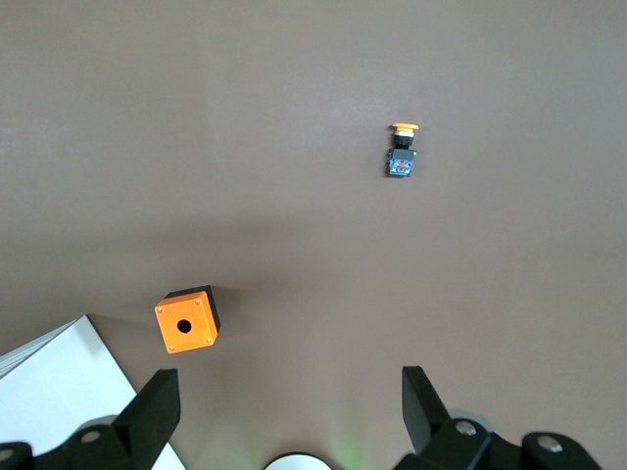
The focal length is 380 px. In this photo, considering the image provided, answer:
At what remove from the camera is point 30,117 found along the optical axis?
557 millimetres

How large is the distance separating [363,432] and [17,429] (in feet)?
1.70

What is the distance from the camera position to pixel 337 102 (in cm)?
57.2

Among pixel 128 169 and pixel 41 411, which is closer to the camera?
pixel 41 411

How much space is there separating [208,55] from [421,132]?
1.115ft

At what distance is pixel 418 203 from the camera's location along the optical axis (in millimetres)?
608

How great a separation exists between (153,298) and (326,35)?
0.49m

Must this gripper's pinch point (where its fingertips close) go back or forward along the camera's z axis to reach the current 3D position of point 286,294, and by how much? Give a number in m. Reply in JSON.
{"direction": "forward", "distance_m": 0.465}

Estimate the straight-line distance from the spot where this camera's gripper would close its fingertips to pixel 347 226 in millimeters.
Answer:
457

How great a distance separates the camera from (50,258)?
0.60 m

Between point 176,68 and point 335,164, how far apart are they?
10.78 inches

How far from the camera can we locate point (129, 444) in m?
0.11

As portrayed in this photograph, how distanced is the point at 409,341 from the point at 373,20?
0.52m

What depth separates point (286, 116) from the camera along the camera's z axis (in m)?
0.57

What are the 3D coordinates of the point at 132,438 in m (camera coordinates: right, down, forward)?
(-0.055, 0.061, 0.113)

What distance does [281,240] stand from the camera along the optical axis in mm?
611

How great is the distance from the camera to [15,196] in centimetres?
57.8

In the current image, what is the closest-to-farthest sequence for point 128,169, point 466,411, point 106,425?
1. point 106,425
2. point 128,169
3. point 466,411

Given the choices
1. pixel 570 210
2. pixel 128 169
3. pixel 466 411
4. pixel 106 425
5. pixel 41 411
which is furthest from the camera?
pixel 466 411

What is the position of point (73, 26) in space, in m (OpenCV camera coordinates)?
(-0.345, -0.299, 0.536)

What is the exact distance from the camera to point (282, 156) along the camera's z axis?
1.917ft

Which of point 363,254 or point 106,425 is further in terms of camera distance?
point 363,254

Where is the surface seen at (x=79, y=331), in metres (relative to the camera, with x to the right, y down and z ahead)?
(-0.367, 0.148, 0.584)

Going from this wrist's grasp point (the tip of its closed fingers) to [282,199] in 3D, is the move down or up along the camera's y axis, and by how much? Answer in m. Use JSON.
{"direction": "up", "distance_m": 0.118}

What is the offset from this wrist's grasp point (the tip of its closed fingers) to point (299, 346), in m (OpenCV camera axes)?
(-0.018, 0.128, 0.485)

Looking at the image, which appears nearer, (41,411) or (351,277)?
(41,411)

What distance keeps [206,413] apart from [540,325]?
60.9 centimetres
